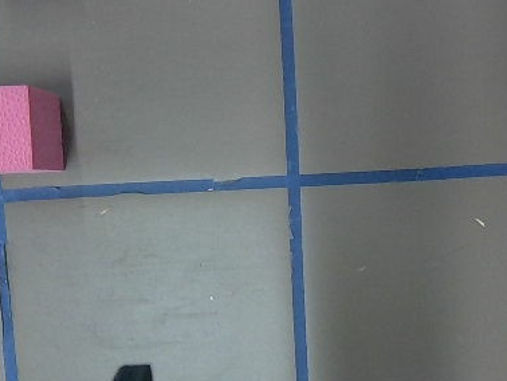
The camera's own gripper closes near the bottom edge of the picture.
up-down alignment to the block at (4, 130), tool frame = up 4.4 centimeters
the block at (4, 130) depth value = 43.7 centimeters
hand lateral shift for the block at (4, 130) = left 22.2 centimeters
